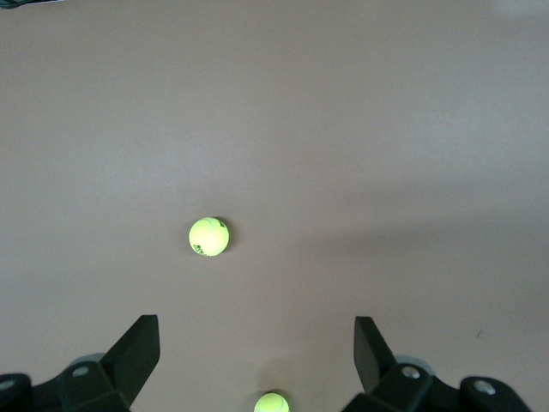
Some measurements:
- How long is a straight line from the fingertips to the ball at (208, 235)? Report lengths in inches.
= 16.7
